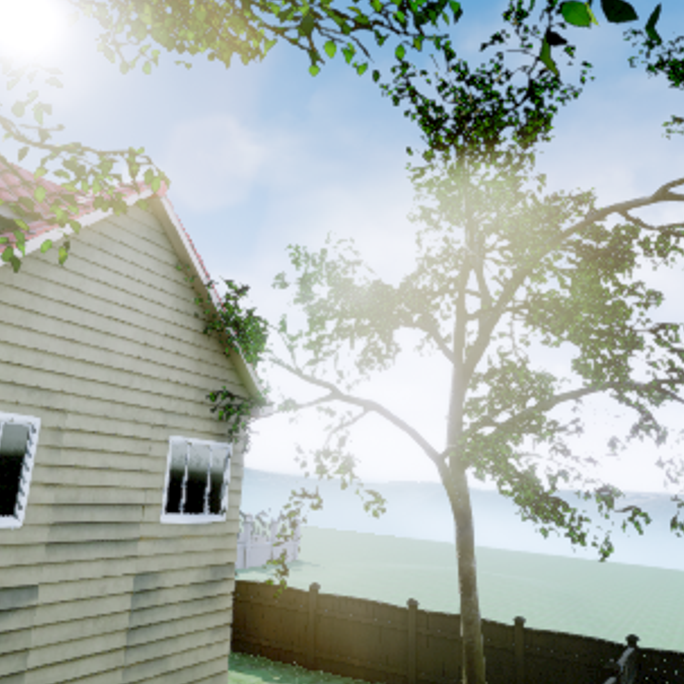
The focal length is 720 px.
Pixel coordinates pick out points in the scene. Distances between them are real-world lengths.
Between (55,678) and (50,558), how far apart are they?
5.07 ft

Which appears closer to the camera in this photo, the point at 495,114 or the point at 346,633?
the point at 495,114

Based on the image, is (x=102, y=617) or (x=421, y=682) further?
(x=421, y=682)

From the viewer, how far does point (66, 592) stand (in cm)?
1061

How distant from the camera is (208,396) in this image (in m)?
13.4

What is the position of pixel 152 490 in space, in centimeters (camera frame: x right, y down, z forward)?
(-320, 234, 1233)

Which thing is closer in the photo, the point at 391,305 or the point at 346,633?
the point at 391,305

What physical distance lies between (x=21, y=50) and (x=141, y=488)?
786cm

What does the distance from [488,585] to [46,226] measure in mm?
40378

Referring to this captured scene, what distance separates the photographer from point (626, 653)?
1786 centimetres

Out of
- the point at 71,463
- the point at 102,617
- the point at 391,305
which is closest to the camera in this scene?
the point at 71,463

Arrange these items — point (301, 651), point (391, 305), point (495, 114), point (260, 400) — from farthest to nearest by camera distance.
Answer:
point (301, 651) → point (391, 305) → point (260, 400) → point (495, 114)

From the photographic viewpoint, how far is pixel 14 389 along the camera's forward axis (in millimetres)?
9607

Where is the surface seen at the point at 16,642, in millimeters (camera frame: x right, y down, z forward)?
(-4257, 3757, 9821)

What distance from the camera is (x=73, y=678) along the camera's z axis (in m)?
10.8

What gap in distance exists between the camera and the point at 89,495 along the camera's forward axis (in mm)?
10966

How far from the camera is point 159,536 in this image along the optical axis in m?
12.5

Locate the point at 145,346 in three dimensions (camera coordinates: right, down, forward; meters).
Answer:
(-3.35, 0.00, 12.11)

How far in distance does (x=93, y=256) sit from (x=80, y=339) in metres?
1.31

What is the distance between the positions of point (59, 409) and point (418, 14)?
782cm

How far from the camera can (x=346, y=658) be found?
21.7 m

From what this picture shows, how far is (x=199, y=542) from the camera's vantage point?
1356 cm

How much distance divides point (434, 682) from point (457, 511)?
5831 millimetres
